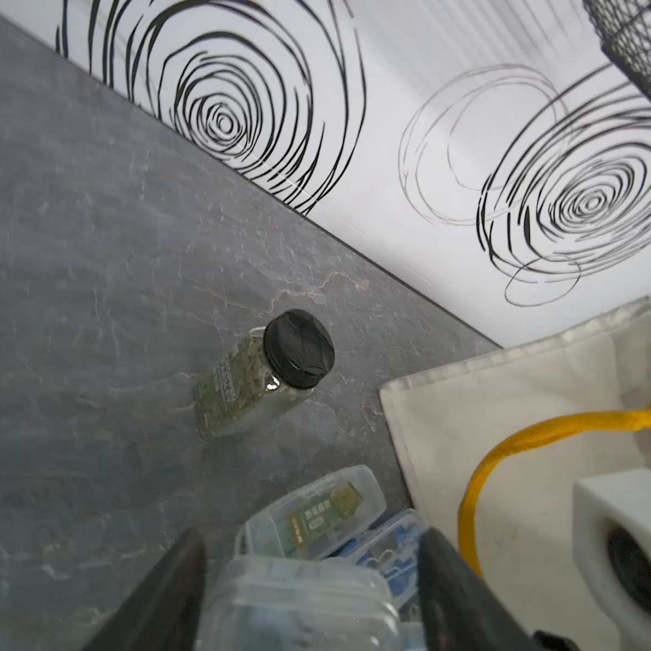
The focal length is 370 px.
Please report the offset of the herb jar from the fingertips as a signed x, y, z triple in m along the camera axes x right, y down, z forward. [-0.023, -0.031, 0.104]
